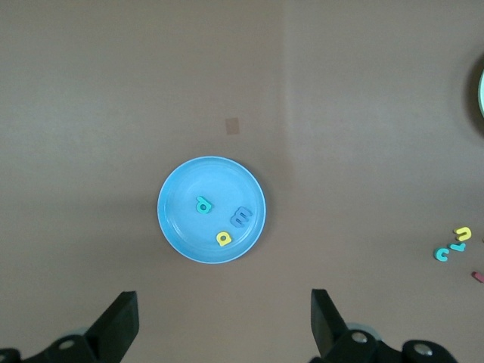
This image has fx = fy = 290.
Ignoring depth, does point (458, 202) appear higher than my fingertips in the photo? yes
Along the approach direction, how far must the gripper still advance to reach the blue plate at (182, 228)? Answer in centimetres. 38.5
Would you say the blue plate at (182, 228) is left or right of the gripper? left
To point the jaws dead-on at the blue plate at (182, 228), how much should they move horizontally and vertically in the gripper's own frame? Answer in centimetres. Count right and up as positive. [-10.7, -5.3]
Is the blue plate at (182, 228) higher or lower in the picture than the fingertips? higher
